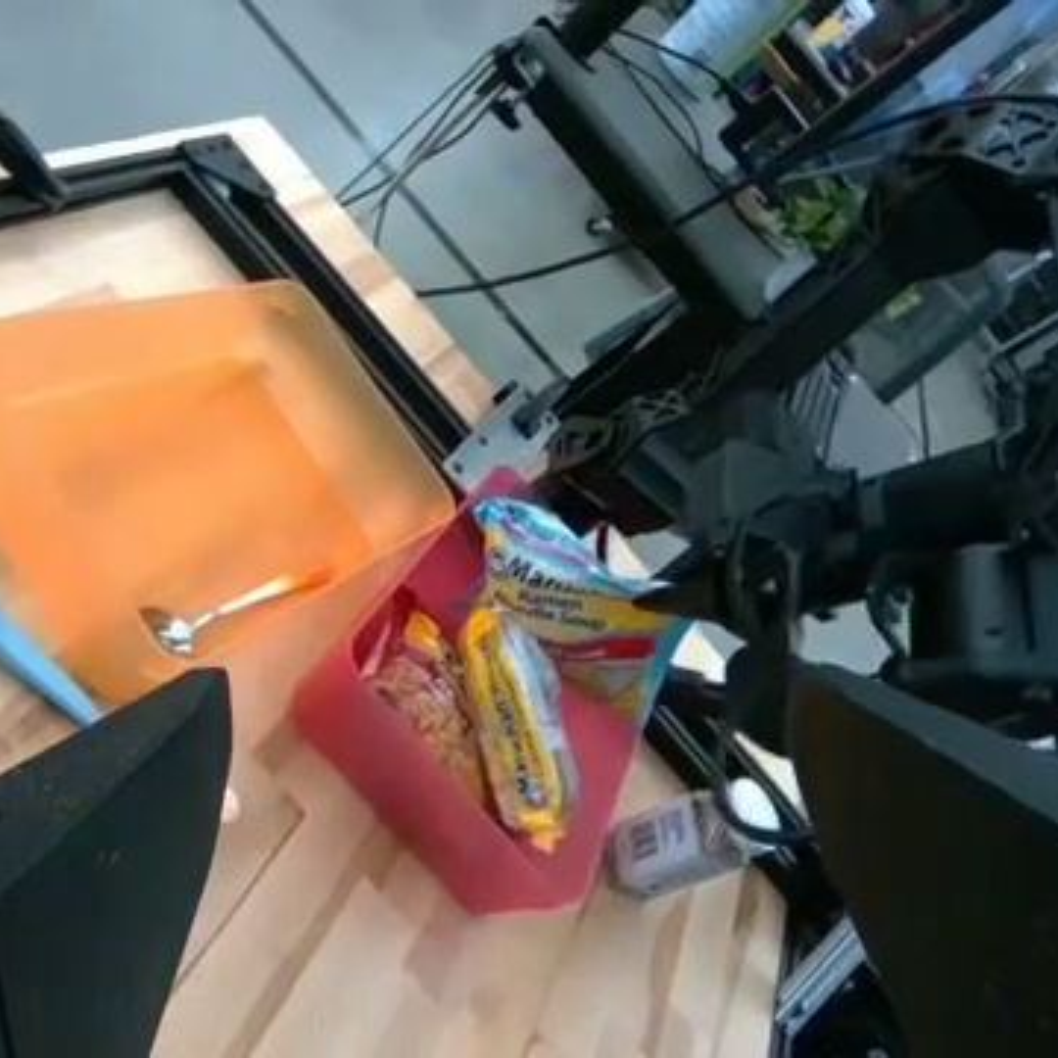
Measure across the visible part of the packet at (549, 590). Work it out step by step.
Physical size ≈ 13.6 cm
Edges: (485, 548), (667, 668)
Size in the image = sqrt((667 - 485)^2 + (668 - 548)^2) = 218 px
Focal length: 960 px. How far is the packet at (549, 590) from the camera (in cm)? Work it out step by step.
Distance = focal length * physical size / size in the image = 960 * 13.6 / 218 = 59.9 cm
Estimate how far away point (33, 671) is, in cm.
42.0
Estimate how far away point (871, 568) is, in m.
0.429
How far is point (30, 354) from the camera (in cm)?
47.3
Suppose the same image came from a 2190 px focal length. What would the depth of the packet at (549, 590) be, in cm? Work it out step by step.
Distance = focal length * physical size / size in the image = 2190 * 13.6 / 218 = 136.6 cm
